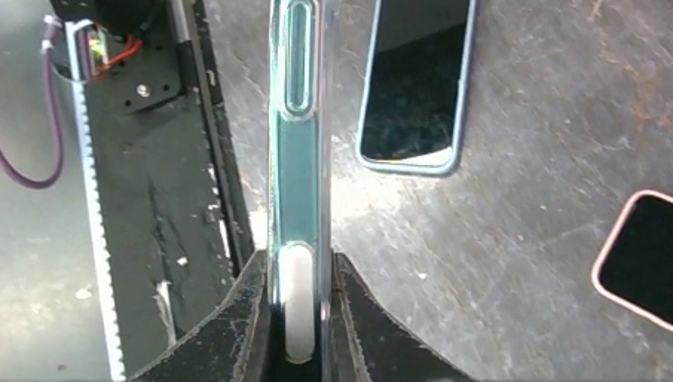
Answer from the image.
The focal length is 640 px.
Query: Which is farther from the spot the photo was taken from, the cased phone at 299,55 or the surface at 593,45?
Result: surface at 593,45
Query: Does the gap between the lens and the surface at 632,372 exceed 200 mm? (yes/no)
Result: yes
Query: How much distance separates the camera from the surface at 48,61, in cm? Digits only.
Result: 60.9
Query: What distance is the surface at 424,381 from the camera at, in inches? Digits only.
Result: 3.1
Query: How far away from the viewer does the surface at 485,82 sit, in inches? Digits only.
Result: 18.8
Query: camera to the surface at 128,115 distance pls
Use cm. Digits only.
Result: 57.1
